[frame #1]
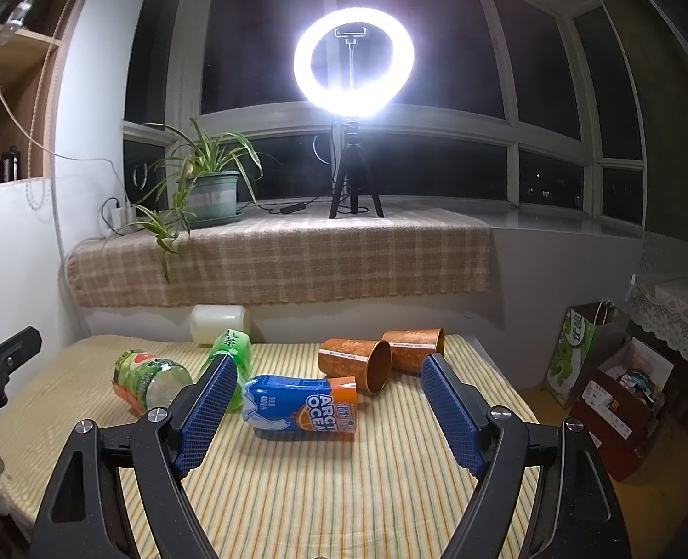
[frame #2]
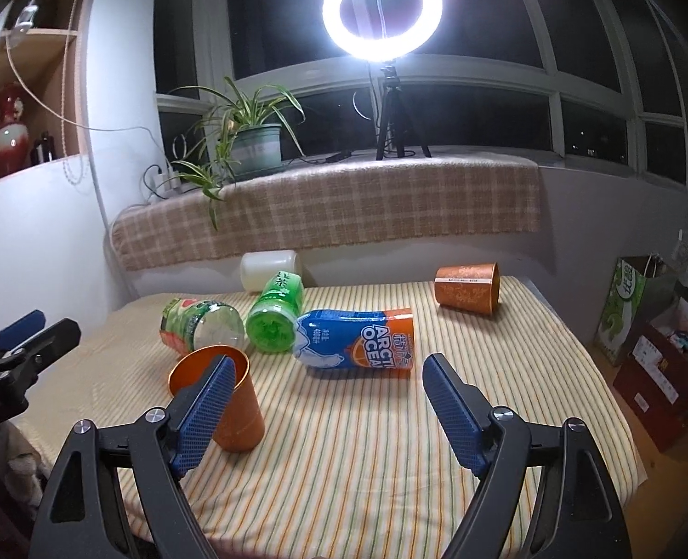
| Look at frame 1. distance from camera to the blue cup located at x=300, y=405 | 26.1 centimetres |
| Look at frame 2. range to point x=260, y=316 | 31.1 centimetres |
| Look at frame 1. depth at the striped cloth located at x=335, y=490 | 21.0 centimetres |
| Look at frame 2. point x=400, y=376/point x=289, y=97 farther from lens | point x=289, y=97 |
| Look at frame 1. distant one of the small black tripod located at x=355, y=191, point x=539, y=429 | the small black tripod located at x=355, y=191 |
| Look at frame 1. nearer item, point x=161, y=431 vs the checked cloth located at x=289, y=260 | point x=161, y=431 |
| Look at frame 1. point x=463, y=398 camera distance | 8.3 centimetres |
